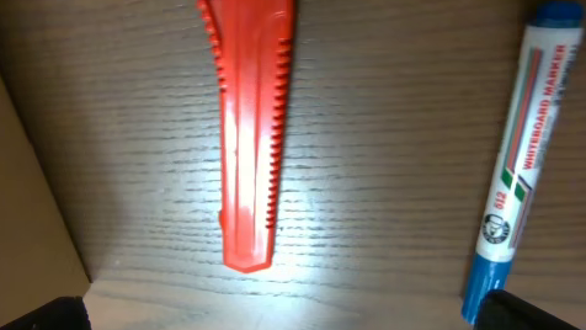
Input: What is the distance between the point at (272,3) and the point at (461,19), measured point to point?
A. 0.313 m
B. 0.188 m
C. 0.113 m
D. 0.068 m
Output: D.
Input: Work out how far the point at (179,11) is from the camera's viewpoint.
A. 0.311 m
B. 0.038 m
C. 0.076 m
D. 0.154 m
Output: D.
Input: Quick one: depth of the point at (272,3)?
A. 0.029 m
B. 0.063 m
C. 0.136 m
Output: C.
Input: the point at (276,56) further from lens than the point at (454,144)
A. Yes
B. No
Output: B.
